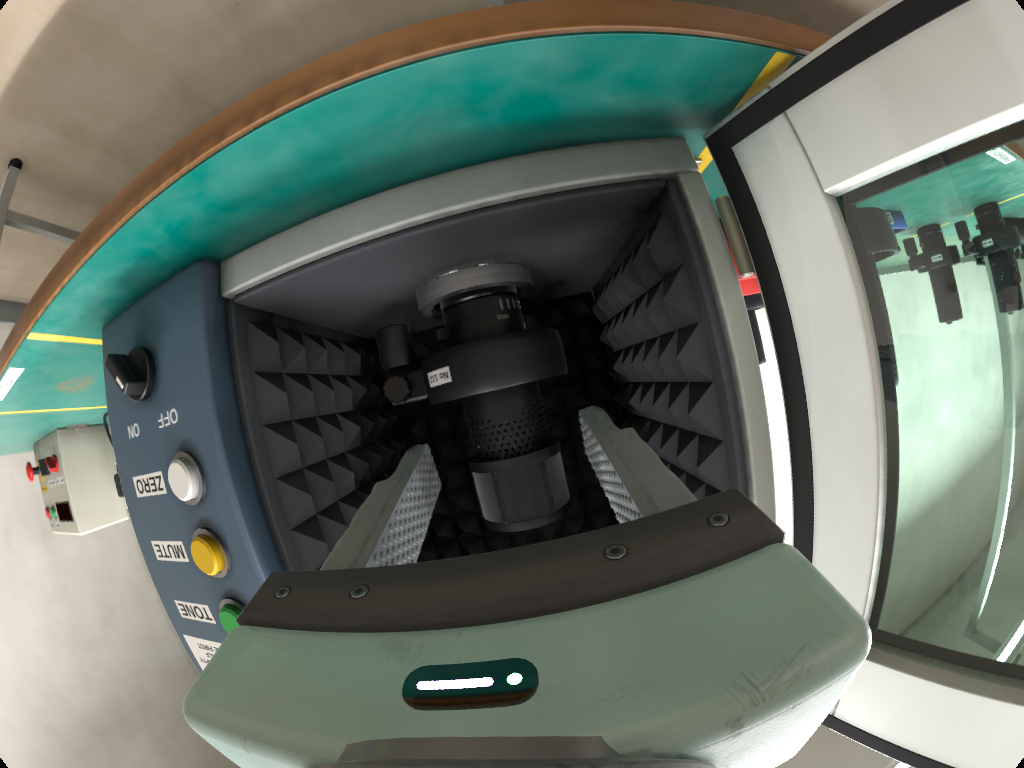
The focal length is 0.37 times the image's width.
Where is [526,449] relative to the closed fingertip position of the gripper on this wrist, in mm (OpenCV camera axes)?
(11, 9, 54)

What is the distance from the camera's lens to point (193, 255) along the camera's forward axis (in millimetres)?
144

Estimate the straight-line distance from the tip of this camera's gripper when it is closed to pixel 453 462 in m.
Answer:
0.24

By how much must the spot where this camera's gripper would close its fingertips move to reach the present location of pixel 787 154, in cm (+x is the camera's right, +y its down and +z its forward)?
(11.4, -12.5, -7.7)

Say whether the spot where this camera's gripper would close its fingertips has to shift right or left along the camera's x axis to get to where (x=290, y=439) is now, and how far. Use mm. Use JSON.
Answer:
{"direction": "left", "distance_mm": 123}

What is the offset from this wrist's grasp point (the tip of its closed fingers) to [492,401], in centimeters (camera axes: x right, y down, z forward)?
(-1.0, -2.1, 5.3)

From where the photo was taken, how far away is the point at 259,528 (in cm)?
15.9

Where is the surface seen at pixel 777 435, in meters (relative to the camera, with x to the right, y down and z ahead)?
(0.885, 0.172, 1.054)

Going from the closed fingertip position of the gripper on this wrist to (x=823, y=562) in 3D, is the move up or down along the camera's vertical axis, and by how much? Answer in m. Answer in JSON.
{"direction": "down", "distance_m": 0.052}

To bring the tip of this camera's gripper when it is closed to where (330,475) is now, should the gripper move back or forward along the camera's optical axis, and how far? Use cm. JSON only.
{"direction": "forward", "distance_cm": 4.2}

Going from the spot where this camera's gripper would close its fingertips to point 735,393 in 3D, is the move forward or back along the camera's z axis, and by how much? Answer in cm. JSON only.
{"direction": "back", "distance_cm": 2.6}

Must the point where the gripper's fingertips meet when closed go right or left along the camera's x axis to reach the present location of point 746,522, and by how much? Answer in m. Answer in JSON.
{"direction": "right", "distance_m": 0.045}

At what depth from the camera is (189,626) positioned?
150 millimetres

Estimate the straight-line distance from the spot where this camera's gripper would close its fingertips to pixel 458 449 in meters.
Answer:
0.24

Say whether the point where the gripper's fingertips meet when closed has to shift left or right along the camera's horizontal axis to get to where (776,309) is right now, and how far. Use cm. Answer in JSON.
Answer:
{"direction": "right", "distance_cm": 11.7}

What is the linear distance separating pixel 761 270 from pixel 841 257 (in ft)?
0.13

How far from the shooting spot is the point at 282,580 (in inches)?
2.74

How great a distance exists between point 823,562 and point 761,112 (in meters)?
0.20

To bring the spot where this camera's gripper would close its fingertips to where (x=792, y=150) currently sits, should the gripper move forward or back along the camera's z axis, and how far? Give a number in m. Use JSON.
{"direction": "back", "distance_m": 0.080}
